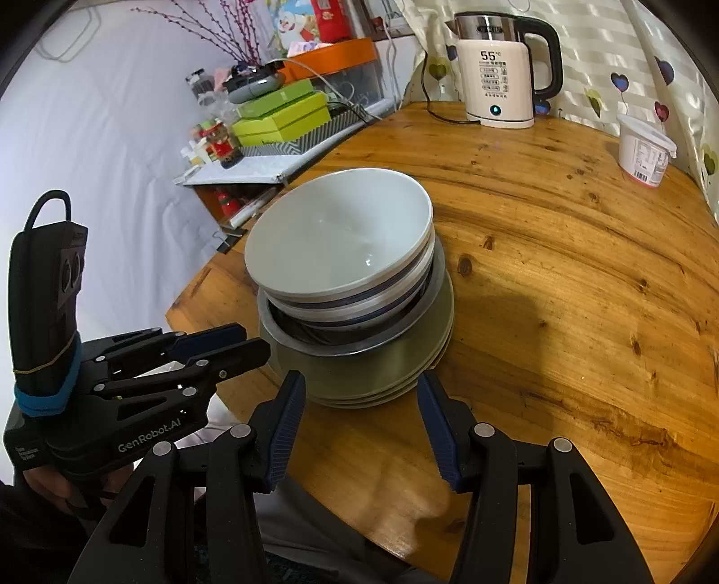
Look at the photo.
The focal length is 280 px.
The range from the camera to pixel (290, 509) is 10 in.
The picture puts pixel (436, 217) at a depth of 11 in.
Depth comparison of pixel (231, 361) and pixel (224, 510): the farther is pixel (231, 361).
Pixel (185, 140) has a depth from the camera of 31 in.
Checking pixel (458, 83) against pixel (322, 515), the farther from the camera turns out to be pixel (458, 83).
The estimated distance from pixel (458, 83) to pixel (224, 510) is 31 in.
